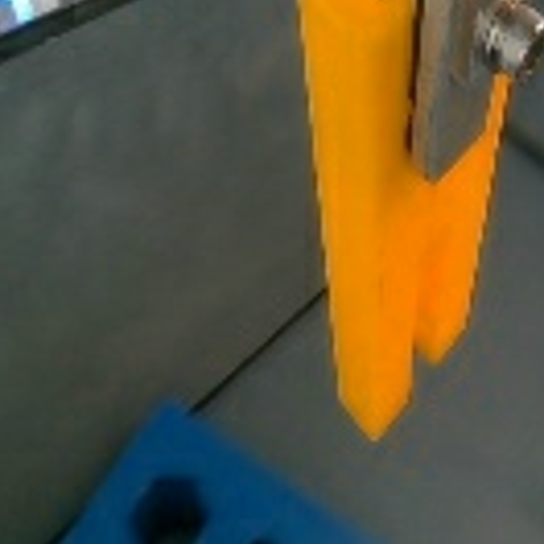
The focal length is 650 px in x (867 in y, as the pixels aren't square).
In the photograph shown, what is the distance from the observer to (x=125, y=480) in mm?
389

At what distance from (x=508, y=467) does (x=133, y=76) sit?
33.0cm

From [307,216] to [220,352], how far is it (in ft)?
0.351

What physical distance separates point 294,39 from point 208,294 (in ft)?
0.554

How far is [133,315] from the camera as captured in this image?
0.447 meters

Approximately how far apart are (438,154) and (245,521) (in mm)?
282

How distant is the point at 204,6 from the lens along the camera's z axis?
0.477m

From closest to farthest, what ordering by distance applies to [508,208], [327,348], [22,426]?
[22,426] < [327,348] < [508,208]

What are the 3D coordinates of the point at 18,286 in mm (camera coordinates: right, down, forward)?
(-151, 6, 413)

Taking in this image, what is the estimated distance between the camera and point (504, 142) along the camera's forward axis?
63.5 centimetres

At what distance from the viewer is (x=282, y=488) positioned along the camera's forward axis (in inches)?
15.09

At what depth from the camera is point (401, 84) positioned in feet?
0.395

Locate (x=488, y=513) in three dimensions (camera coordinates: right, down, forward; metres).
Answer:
(0.146, 0.122, 0.424)

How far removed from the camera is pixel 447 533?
418mm

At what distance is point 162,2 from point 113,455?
23.4cm

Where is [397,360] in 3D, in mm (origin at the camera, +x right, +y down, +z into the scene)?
(39, 20, 196)

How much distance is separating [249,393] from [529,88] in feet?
1.228

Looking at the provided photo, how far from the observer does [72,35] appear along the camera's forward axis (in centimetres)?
43.3

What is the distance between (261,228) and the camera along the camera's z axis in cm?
49.4

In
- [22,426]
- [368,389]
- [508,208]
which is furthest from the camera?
[508,208]

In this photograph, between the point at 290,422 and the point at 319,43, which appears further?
the point at 290,422

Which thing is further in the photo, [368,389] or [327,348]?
[327,348]

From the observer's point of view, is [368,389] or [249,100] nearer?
[368,389]
